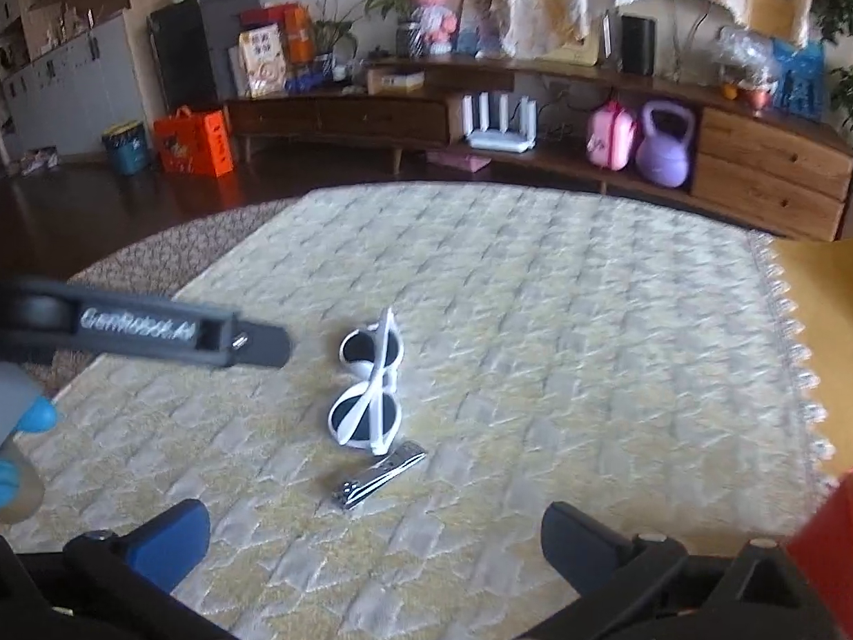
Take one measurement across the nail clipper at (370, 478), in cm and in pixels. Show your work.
Real span ≈ 5.6 cm
Opposite edges: (337, 501), (420, 445)
Span in the image = sqrt((420 - 337)^2 + (501 - 445)^2) = 100 px
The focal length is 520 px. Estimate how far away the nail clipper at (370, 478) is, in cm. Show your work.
Depth = focal length * real span / span in the image = 520 * 5.6 / 100 = 29.1 cm
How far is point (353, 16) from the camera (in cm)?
181.6
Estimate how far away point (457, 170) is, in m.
1.893
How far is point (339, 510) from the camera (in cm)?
26.1
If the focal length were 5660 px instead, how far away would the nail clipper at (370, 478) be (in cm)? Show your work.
Depth = focal length * real span / span in the image = 5660 * 5.6 / 100 = 317.0 cm
